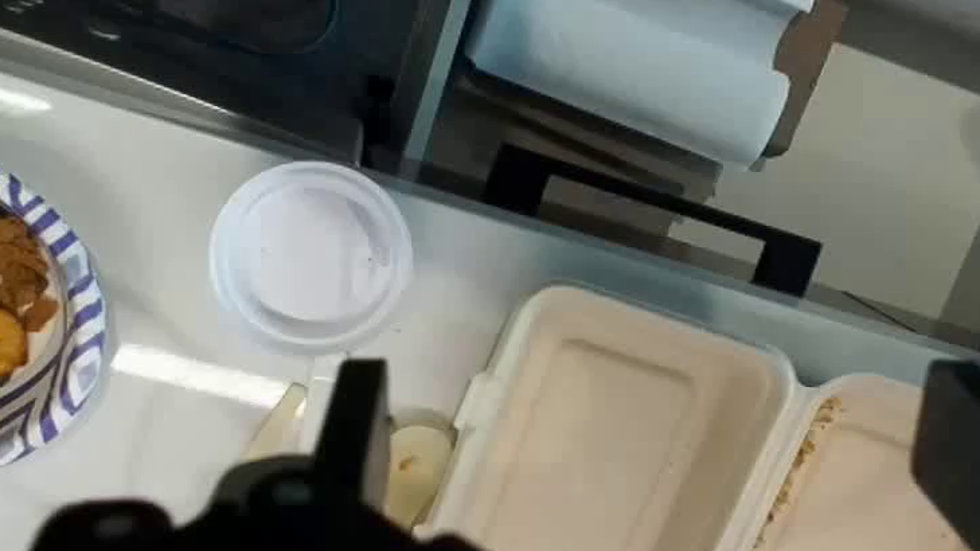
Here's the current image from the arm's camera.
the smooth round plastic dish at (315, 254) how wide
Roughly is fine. 9 cm
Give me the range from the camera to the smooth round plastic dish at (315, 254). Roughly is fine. 47 cm
